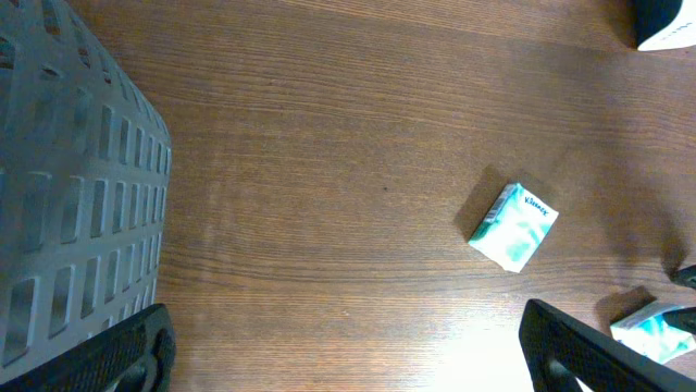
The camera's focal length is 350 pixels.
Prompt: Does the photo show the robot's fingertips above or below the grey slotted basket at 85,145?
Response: Below.

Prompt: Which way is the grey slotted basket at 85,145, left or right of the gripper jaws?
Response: Left.

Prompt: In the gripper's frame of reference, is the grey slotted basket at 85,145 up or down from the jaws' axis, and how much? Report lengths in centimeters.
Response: Up: 2.7 centimeters.

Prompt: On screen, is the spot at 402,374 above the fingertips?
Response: No.

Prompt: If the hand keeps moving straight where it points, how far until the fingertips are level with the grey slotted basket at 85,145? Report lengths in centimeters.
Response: 7.2 centimeters.

